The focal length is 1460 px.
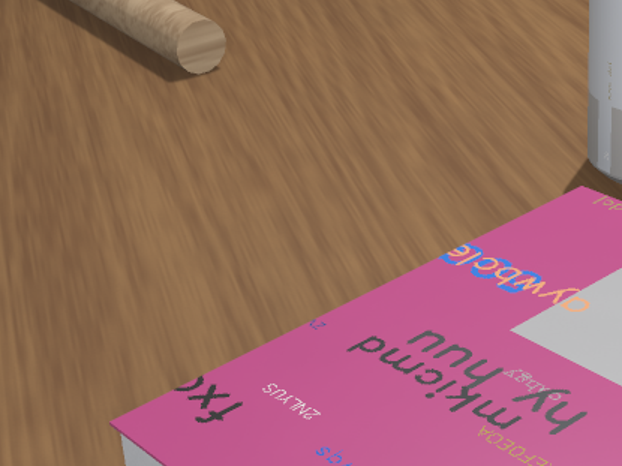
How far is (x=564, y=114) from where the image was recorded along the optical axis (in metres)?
0.587

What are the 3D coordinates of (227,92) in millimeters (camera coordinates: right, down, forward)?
(-36, -61, 634)

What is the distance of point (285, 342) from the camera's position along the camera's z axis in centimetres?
41.8

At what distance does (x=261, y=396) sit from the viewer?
1.297 feet

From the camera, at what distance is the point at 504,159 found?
55.5 cm

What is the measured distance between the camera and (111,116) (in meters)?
0.620

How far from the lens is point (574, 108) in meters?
0.591

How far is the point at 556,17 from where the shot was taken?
2.247 feet

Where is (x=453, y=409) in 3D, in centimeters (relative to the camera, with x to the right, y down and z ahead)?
(3.7, 4.6, 38.4)

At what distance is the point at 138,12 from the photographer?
0.672 m

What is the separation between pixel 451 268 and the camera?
448mm
